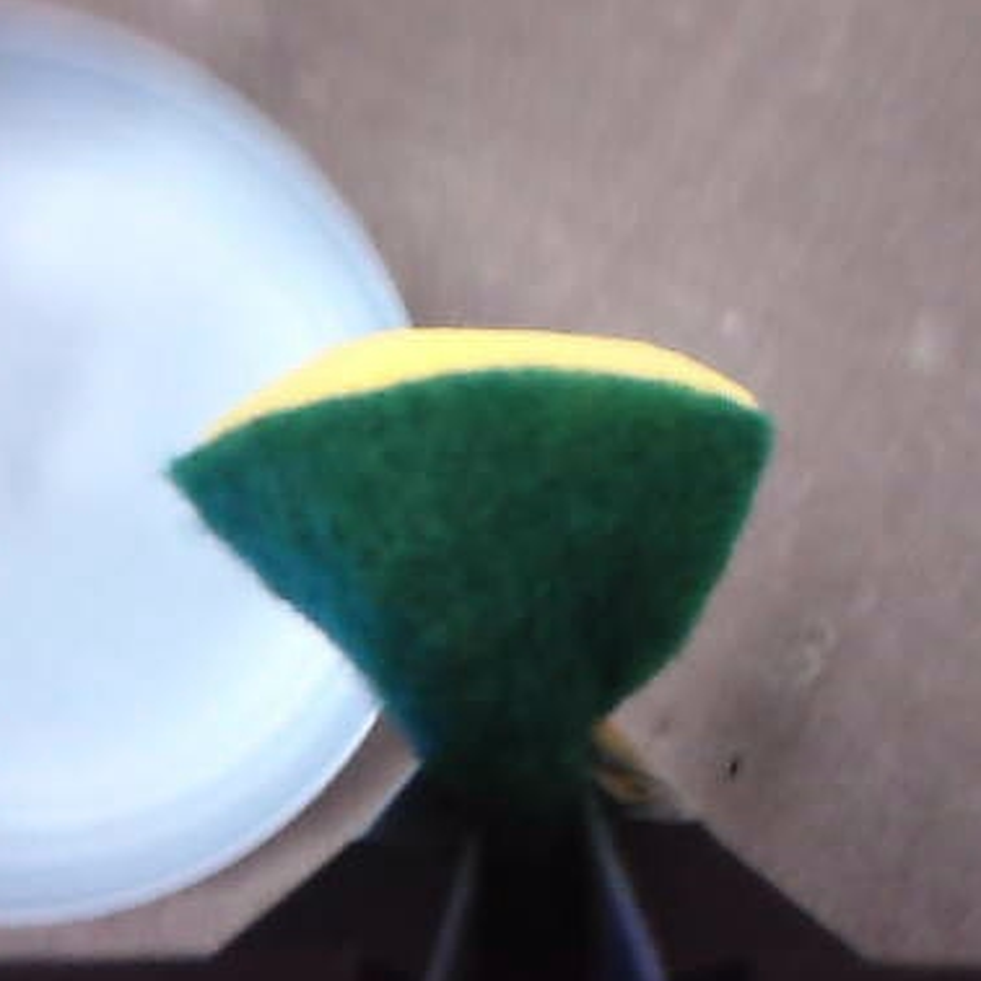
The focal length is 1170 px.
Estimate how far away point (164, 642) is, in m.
0.339
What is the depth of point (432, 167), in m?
0.453
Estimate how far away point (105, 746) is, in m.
0.323
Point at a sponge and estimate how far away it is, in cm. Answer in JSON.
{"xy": [499, 512], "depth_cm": 9.8}
